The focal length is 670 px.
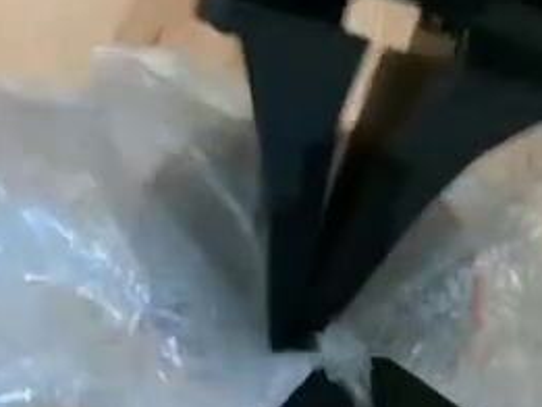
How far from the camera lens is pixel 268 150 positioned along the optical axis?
15.5 cm

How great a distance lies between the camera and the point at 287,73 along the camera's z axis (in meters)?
0.147

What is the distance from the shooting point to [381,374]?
94 mm

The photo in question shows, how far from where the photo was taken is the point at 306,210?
164mm

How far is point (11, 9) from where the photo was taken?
344mm

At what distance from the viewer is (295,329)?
0.180 metres

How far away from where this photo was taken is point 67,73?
0.330 m

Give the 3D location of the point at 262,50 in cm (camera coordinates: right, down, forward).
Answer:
(-0.2, -3.2, 14.6)

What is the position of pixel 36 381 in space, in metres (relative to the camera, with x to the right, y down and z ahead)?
(-0.070, 0.053, 0.199)

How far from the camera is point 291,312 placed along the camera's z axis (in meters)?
0.176

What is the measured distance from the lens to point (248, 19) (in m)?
0.143

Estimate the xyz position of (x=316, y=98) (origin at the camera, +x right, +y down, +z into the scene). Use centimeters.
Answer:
(1.0, -2.2, 14.9)
